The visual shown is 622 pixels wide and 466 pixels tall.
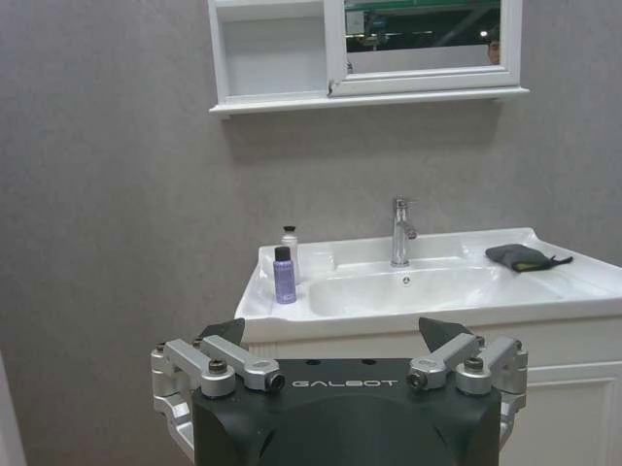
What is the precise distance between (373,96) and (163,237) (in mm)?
662

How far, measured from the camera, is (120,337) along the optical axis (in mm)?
1103

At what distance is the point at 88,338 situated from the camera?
1100mm

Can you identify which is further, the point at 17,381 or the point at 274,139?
the point at 17,381

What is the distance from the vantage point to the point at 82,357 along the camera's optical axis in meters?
1.11

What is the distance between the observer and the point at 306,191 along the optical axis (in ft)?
3.42

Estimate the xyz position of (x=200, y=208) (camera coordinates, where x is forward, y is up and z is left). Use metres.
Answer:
(1.038, 0.081, 0.303)

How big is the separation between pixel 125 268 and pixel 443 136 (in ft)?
3.09

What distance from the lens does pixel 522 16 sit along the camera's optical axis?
96.7cm

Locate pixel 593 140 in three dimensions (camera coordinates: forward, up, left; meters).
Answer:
(1.034, 0.267, -0.765)

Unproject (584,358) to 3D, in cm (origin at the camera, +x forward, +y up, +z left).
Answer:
(67.0, -21.3, -48.0)

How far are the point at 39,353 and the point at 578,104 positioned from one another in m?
1.66

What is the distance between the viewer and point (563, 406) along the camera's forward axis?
2.258 ft

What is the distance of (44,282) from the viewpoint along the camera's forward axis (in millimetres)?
1063

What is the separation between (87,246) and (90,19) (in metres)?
0.58

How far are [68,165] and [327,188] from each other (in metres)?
0.69

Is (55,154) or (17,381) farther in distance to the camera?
(17,381)

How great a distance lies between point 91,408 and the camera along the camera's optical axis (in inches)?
45.11

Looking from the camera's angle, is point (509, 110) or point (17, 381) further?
point (17, 381)

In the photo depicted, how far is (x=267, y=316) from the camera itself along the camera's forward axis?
2.091 feet

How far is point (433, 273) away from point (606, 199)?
0.57m
